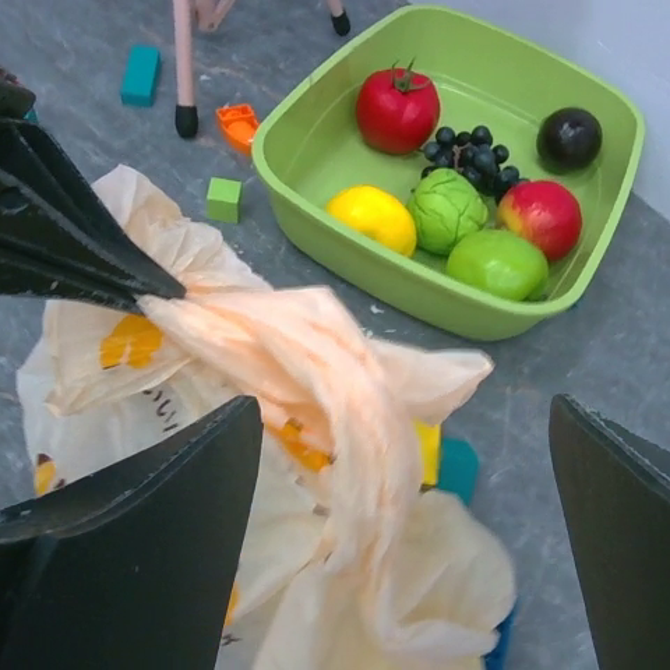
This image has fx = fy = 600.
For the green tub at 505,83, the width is 28.0 cm.
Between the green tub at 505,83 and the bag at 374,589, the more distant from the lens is the green tub.
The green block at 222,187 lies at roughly 48.6 cm from the camera.
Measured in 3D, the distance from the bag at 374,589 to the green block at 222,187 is 37.0 cm.
